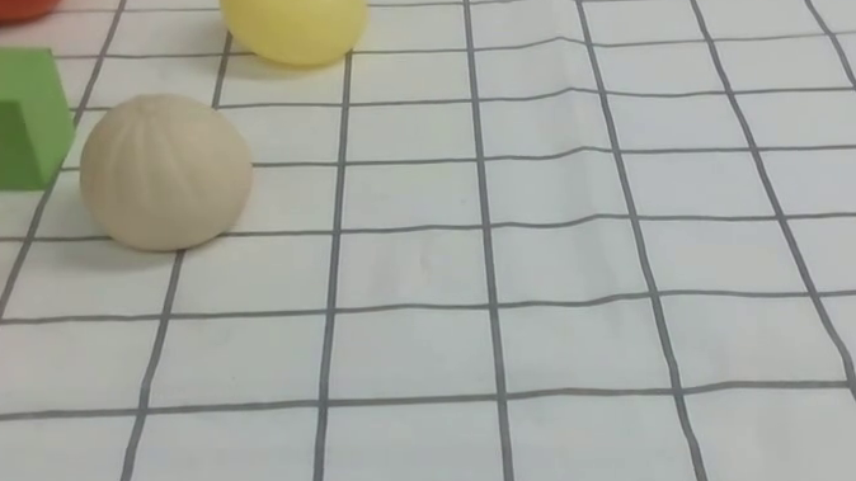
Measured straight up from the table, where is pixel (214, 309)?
about 0.0 cm

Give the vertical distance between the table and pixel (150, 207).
about 1.9 cm

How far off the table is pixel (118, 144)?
about 3.4 cm

